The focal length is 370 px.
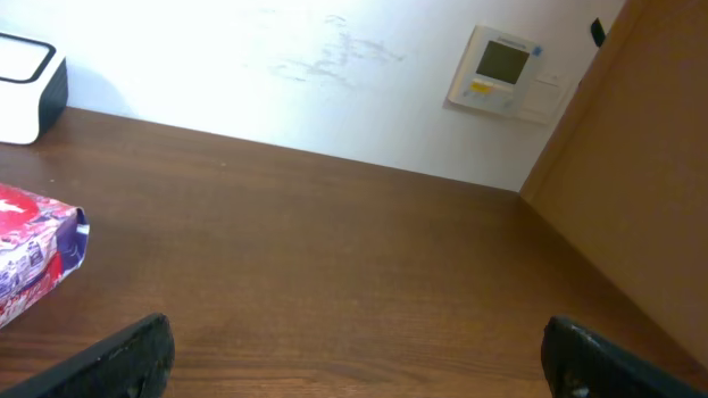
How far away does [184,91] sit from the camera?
21.78 inches

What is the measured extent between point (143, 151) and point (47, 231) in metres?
0.253

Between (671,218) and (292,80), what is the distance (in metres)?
0.576

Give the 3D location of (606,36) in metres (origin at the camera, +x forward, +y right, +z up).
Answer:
(0.638, 0.440, 0.282)

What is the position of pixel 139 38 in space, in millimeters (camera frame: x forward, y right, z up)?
(508, -298, 223)

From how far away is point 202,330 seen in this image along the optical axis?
0.920 feet

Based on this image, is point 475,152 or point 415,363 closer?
point 415,363

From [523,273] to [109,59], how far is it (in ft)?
2.112

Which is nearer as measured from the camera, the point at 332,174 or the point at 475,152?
the point at 332,174

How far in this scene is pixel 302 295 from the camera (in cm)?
34.2

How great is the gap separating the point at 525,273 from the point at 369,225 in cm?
22.1

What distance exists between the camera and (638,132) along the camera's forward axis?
56.5 centimetres

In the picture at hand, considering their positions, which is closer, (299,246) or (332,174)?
(299,246)

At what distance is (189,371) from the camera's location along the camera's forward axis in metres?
0.251

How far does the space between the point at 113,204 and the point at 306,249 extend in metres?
0.203

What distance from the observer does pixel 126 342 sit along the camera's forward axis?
0.255ft

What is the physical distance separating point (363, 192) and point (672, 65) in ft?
1.615

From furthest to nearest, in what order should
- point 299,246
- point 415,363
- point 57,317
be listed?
point 299,246, point 415,363, point 57,317

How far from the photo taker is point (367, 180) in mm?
602

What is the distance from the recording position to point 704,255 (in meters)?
0.458

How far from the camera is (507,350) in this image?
357 mm

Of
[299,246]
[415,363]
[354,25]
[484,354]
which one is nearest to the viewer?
[415,363]

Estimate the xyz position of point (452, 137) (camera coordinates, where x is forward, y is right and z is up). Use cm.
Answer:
(67.9, 18.2, 11.4)
